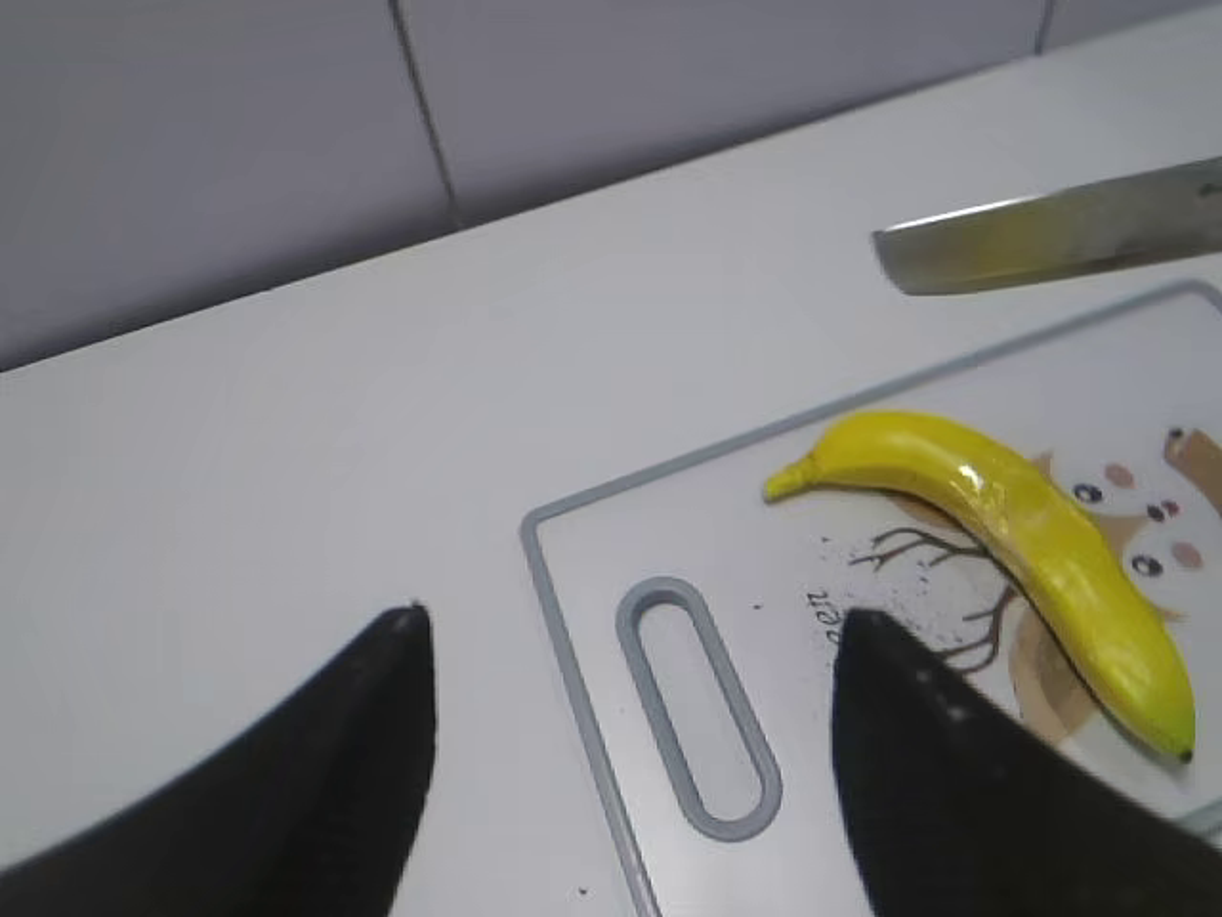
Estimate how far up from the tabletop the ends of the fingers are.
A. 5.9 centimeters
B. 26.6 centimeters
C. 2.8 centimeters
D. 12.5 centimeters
B.
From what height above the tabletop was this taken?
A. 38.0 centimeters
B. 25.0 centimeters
A.
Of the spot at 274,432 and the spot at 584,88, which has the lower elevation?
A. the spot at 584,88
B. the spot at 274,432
B.
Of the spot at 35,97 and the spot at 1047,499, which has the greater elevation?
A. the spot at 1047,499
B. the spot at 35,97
B.
